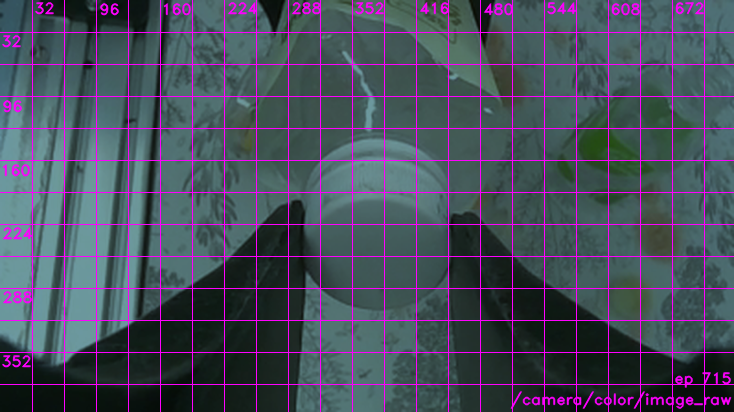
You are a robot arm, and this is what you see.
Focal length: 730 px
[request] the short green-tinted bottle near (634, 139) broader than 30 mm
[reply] yep
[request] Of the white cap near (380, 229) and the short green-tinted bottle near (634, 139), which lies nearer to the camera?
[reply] the white cap
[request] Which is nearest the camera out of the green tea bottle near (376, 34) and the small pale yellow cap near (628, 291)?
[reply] the green tea bottle
